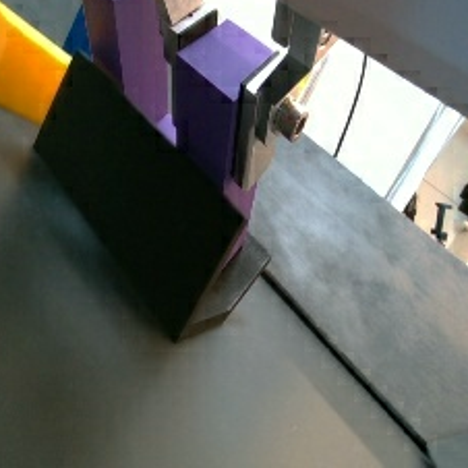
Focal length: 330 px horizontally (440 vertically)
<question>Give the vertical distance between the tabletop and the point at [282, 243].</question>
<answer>3.4 cm</answer>
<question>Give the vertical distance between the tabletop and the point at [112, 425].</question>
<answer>0.0 cm</answer>
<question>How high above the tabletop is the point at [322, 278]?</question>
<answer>3.7 cm</answer>
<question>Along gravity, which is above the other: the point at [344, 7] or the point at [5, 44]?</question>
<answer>The point at [344, 7]</answer>
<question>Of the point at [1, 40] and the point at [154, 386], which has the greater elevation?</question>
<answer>The point at [1, 40]</answer>
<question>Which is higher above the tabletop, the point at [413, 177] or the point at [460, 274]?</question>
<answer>The point at [413, 177]</answer>
